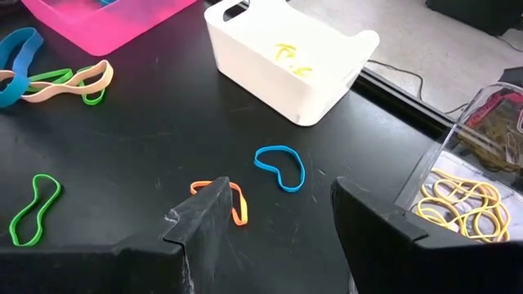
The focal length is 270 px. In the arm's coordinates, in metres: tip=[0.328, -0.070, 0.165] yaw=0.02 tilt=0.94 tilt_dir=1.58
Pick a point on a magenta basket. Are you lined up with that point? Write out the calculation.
Magenta basket: at (99, 25)
Where the gripper would land if it went straight down: (268, 263)
Error right in the picture ≈ -0.228 m
Error up in the picture ≈ 0.289 m
Picture right, in the arm's axes = (cos(yaw), sin(yaw)) = (cos(0.02), sin(0.02)) = (1.000, 0.020)
Picture up, in the arm's axes = (-sin(yaw), cos(yaw)) = (-0.020, 1.000)
Move = error right * picture right + error up * picture up = -0.228 * (1.000, 0.020) + 0.289 * (-0.020, 1.000) = (-0.234, 0.284) m
Target = tip + move = (0.328, -0.070) + (-0.234, 0.284) = (0.094, 0.214) m
Distance to move = sqrt((-0.234)^2 + 0.284^2) = 0.368 m
Lined up (within 0.02 m)? 0.368 >= 0.02, so no
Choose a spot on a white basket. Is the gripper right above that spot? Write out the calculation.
White basket: at (271, 24)
Where the gripper would land if it went straight down: (268, 263)
Error right in the picture ≈ 0.010 m
Error up in the picture ≈ 0.334 m
Picture right, in the arm's axes = (cos(yaw), sin(yaw)) = (cos(0.02), sin(0.02)) = (1.000, 0.020)
Picture up, in the arm's axes = (-sin(yaw), cos(yaw)) = (-0.020, 1.000)
Move = error right * picture right + error up * picture up = 0.010 * (1.000, 0.020) + 0.334 * (-0.020, 1.000) = (0.003, 0.334) m
Target = tip + move = (0.328, -0.070) + (0.003, 0.334) = (0.331, 0.264) m
Distance to move = sqrt(0.003^2 + 0.334^2) = 0.334 m
Lined up (within 0.02 m)? 0.334 >= 0.02, so no
